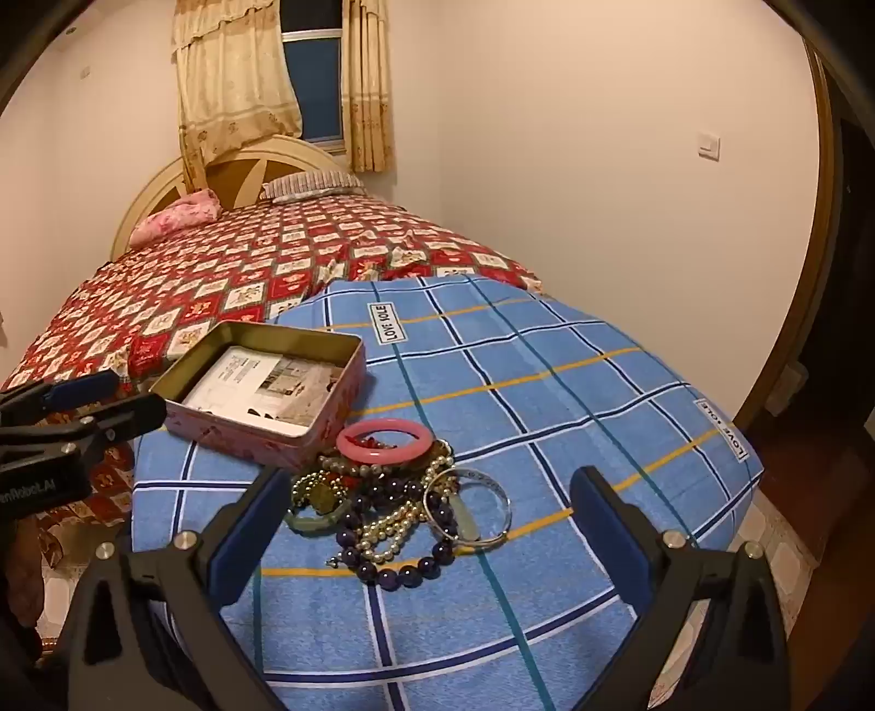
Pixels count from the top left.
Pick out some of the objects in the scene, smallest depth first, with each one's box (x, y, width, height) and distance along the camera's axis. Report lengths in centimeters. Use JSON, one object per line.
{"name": "green jade bangle", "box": [284, 498, 68, 35], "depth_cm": 21.0}
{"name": "pink bangle", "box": [336, 418, 98, 47], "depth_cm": 25.6}
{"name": "bed", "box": [132, 275, 630, 436], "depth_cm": 33.5}
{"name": "bed", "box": [4, 136, 536, 396], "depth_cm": 56.9}
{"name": "pink pillow", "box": [129, 189, 93, 61], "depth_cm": 143.4}
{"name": "striped pillow", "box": [259, 169, 107, 35], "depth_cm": 167.4}

